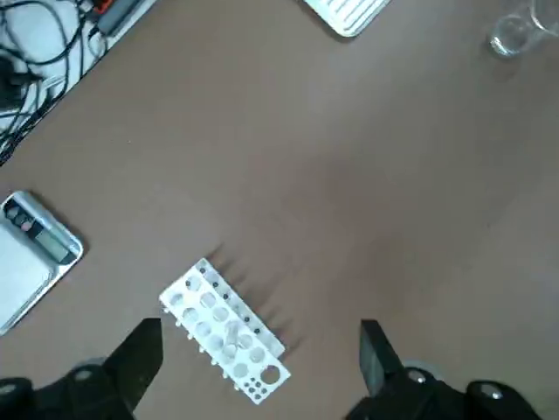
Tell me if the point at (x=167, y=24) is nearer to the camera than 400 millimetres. no
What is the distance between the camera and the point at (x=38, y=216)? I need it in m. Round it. 0.55 metres
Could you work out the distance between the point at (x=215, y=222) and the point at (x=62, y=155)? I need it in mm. 281 millimetres
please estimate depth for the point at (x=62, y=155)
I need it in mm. 569 millimetres
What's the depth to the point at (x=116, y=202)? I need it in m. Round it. 0.58 metres
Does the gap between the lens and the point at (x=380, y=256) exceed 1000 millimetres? no
